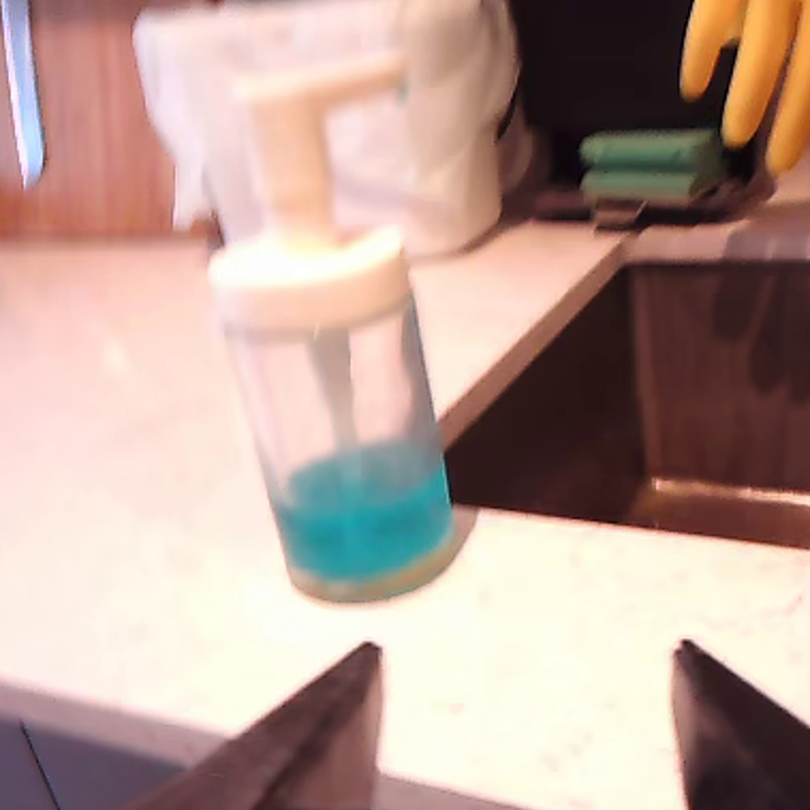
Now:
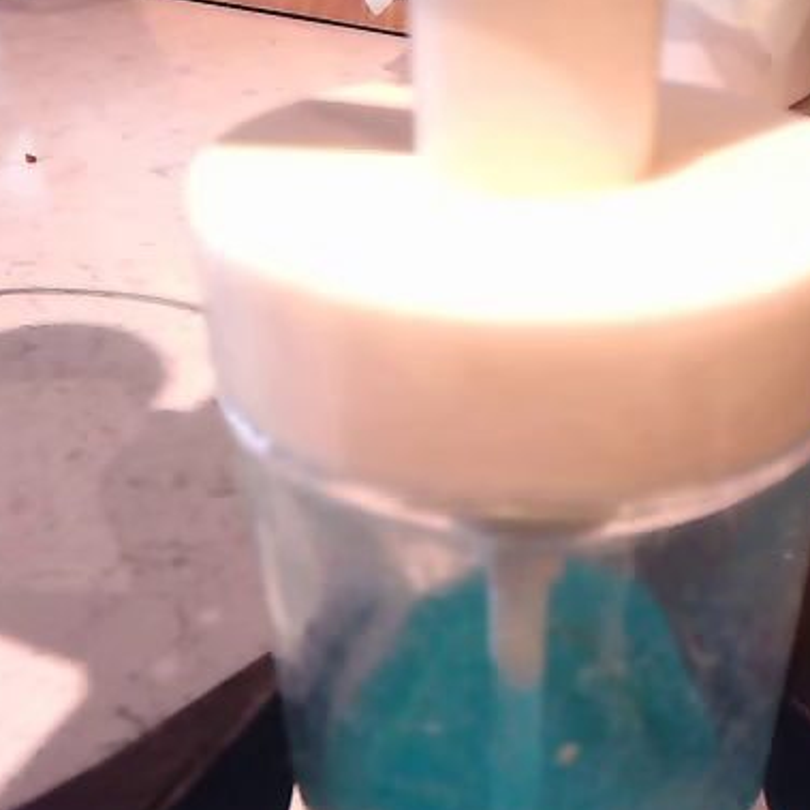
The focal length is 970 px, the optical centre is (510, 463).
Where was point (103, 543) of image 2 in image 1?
[133, 518]
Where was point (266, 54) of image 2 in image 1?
[103, 271]
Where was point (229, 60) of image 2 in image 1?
[77, 280]
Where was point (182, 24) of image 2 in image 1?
[26, 262]
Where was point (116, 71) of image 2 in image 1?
out of view
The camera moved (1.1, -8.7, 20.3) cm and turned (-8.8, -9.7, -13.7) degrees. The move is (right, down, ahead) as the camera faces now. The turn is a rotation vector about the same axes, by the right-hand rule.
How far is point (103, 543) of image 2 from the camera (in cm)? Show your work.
Same point in image 1: (133, 518)
Lens distortion: small
With the camera's turn undone = (133, 518) rotated by (8.8, 9.7, 13.7) degrees = (323, 302)
Shift in y = 302 − 543 = -241 px
Pixels from centre = 302 − 463 = -161 px
Depth = (focal length × move down − pixels from centre × move ahead) ÷ shift = (970 × (-8.7) − (-161) × 20.3) ÷ (-241) = (-8439 − (-3268.3)) ÷ (-241) = -5170.7 ÷ (-241) = 21.5 cm
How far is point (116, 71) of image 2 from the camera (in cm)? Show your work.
Same point in image 1: out of view, so can't triangulate
Depth by eye ≈ 53.5 cm
